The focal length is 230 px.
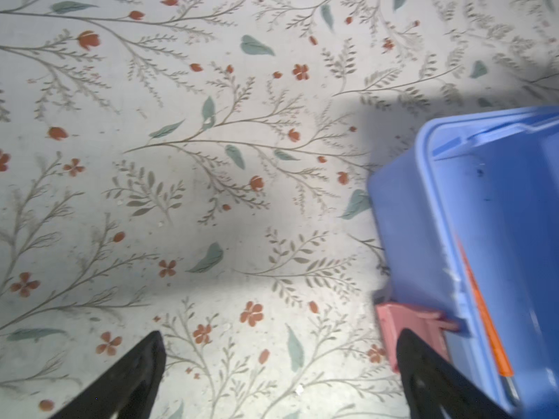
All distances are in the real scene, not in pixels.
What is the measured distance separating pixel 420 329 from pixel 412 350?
0.097 metres

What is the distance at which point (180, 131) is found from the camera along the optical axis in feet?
0.613

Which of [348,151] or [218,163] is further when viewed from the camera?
[348,151]

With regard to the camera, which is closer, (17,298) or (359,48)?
(17,298)

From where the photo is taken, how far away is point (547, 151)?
160 millimetres

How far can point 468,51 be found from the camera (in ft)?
0.894

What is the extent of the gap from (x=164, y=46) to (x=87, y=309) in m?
0.194

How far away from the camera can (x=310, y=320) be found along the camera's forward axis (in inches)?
7.21

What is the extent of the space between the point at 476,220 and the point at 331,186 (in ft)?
0.504

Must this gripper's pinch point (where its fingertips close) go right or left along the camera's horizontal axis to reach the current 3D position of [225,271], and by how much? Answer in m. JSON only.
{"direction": "left", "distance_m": 0.040}

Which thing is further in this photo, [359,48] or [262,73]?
[359,48]

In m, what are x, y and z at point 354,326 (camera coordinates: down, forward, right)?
(0.088, 0.189, 0.060)

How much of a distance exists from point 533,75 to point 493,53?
61 mm

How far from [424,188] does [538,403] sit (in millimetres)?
240

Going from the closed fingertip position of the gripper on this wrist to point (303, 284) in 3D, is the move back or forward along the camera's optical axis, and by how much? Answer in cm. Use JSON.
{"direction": "forward", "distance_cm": 9.3}

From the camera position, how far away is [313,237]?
195 mm

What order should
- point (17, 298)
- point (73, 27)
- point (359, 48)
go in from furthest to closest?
point (359, 48), point (73, 27), point (17, 298)

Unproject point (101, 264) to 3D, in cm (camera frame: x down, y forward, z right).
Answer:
(3.5, 16.0, -12.1)

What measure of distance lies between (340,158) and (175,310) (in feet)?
0.573

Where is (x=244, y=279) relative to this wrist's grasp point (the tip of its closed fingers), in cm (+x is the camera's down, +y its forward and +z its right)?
(-0.2, 8.4, -2.6)

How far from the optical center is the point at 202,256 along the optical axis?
6.87 inches

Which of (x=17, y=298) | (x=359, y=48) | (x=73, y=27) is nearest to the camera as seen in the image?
(x=17, y=298)

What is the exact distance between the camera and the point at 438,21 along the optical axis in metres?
0.270

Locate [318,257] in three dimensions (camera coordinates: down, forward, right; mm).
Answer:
(37, 193, 32)

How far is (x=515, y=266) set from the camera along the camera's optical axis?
0.232 metres

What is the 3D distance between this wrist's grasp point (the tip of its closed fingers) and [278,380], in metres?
0.101

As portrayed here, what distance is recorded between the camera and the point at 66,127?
17.0cm
